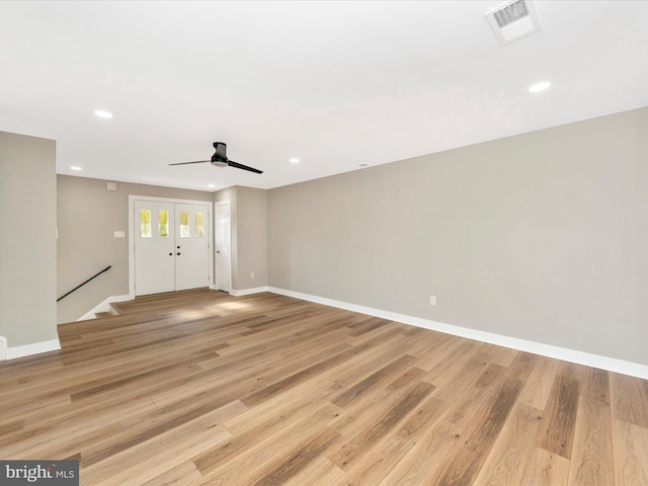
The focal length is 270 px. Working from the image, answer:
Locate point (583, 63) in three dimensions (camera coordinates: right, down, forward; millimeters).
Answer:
(1935, -1339, 1975)

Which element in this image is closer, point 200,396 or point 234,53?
point 234,53

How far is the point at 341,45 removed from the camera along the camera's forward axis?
5.81ft

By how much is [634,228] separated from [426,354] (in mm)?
2468

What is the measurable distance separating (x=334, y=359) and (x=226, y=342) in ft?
4.94

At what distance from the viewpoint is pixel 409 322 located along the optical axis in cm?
432

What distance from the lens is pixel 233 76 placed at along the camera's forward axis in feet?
6.89

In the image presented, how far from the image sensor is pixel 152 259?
6.36 meters

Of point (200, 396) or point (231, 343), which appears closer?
point (200, 396)

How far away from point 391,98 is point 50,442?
12.1 feet

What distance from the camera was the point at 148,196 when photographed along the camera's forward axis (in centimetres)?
627

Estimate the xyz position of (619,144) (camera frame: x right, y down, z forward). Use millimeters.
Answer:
(3056, -1022, 2744)

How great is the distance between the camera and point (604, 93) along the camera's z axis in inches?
94.0

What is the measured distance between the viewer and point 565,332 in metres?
3.02

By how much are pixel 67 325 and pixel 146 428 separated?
11.6ft

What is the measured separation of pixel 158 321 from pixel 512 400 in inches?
192

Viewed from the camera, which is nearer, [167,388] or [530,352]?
[167,388]

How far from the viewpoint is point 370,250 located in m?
4.85

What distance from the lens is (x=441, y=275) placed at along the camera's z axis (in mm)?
3963

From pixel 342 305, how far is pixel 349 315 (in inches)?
19.9

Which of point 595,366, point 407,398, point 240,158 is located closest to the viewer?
point 407,398

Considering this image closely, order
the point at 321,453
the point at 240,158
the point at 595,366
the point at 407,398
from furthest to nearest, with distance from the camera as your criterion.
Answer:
the point at 240,158, the point at 595,366, the point at 407,398, the point at 321,453

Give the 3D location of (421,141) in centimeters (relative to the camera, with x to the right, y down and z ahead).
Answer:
(131, -136, 355)
